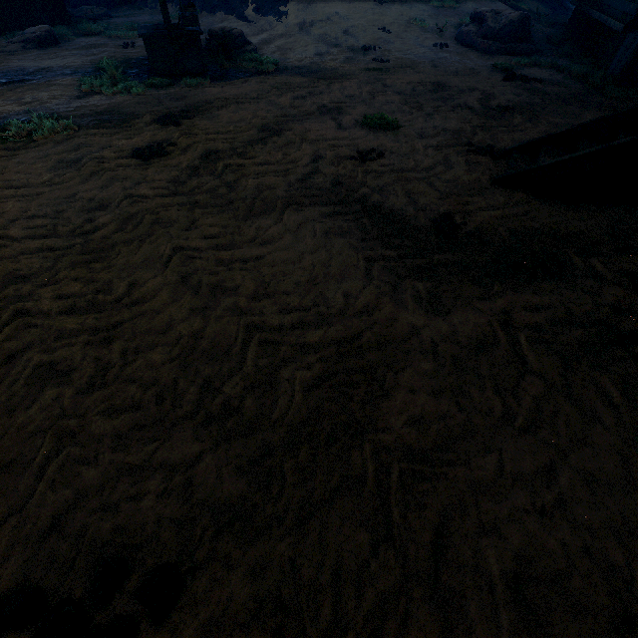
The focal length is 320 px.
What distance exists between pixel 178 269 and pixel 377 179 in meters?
2.90

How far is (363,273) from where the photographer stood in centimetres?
309

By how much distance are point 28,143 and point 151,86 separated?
346 centimetres

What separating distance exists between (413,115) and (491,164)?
2241 millimetres

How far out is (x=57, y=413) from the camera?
212cm

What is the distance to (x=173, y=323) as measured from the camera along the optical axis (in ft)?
8.72

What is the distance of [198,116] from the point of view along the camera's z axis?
585 cm

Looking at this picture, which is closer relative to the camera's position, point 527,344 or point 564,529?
point 564,529

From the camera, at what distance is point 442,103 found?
21.9ft

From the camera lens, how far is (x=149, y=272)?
10.0ft

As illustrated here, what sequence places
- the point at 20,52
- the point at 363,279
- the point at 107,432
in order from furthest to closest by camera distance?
the point at 20,52 → the point at 363,279 → the point at 107,432

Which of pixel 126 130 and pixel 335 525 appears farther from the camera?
pixel 126 130

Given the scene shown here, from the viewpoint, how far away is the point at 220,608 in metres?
1.42

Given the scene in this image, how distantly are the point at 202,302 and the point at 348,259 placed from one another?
147cm

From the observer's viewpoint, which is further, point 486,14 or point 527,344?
point 486,14

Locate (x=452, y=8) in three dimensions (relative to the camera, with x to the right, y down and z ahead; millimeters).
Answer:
(5932, -13841, 14219)

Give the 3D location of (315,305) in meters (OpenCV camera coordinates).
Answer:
(-0.03, -0.12, 2.82)

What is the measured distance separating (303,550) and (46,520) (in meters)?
1.41

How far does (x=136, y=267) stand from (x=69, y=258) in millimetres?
677

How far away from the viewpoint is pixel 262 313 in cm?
274

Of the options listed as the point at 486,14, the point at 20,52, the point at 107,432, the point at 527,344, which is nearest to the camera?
the point at 107,432

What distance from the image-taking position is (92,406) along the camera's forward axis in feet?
7.09

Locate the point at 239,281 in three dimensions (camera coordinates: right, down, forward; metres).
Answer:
(-0.74, -0.35, 2.99)
